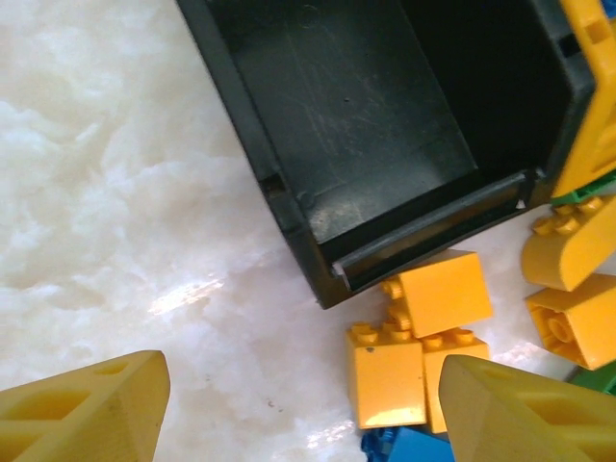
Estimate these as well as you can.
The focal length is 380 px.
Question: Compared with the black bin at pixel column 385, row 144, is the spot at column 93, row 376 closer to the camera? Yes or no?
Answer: Yes

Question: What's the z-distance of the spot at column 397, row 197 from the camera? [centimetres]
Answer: 20.4

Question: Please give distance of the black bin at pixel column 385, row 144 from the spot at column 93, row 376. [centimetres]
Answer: 17.3

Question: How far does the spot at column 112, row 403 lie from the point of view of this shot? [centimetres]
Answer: 6.8

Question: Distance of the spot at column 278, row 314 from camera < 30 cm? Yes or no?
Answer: Yes

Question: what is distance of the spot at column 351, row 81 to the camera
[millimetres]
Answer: 202

